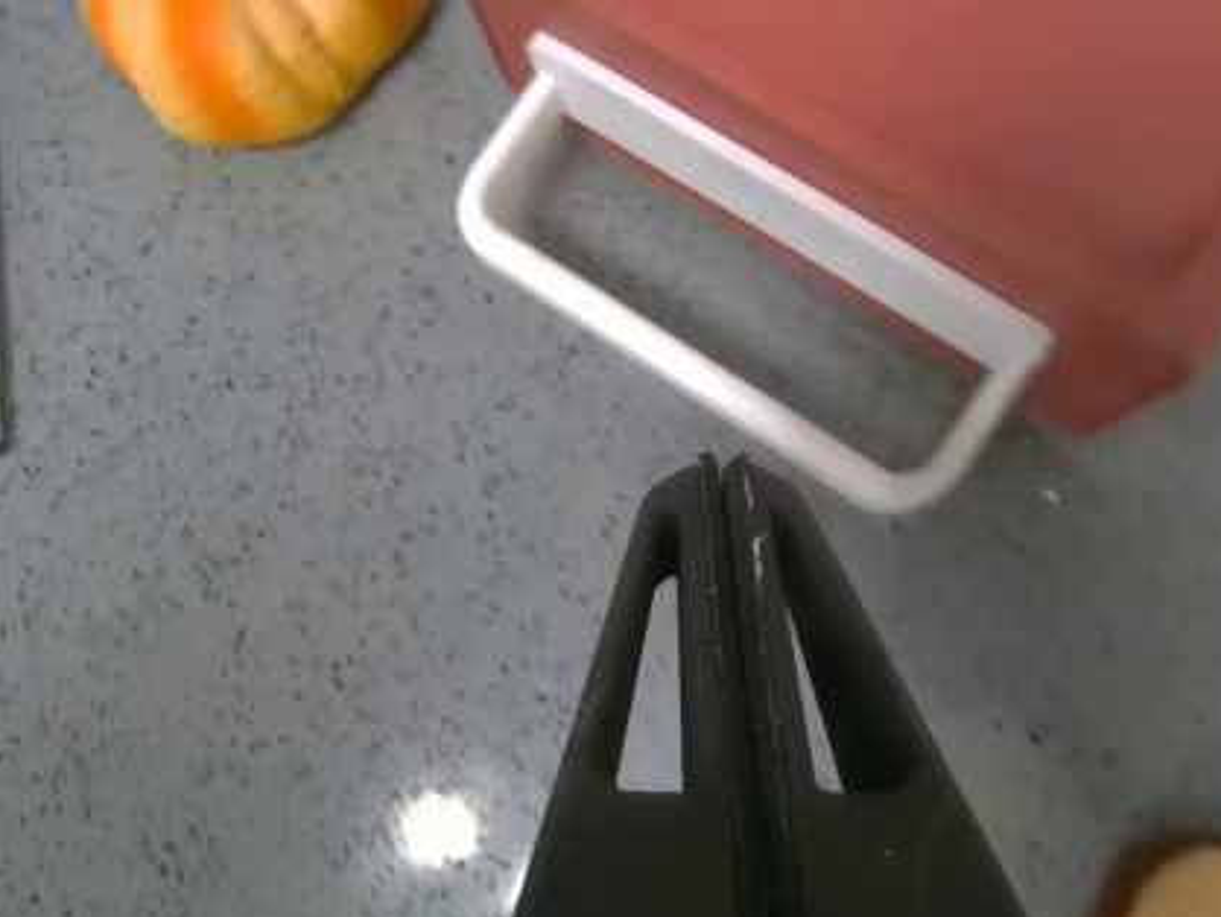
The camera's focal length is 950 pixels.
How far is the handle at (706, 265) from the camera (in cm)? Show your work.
Actual span ≈ 14.8 cm
Opposite edges: (493, 135), (987, 437)
Apparent span = √((987 - 493)² + (437 - 135)²) = 579 px
Depth = focal length · actual span / apparent span = 950 · 14.8 / 579 = 24.3 cm
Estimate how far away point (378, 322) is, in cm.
29.4
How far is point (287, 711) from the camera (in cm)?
28.4
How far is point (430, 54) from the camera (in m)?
0.30
